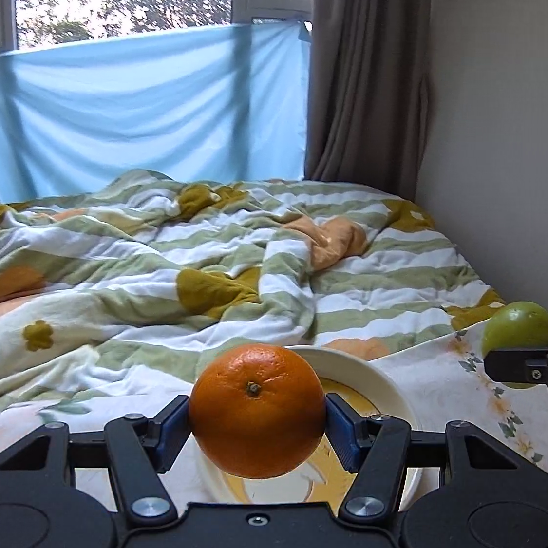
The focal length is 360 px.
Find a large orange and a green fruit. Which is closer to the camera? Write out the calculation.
Large orange: pixel (256, 413), depth ~ 12.1 cm
Green fruit: pixel (519, 325), depth ~ 16.4 cm
Depths: 12.1 < 16.4
Closer: large orange
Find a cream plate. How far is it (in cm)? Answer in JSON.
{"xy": [370, 391], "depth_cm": 33.7}
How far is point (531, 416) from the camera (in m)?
0.321
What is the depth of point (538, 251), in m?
0.739
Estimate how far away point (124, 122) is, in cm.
115.8
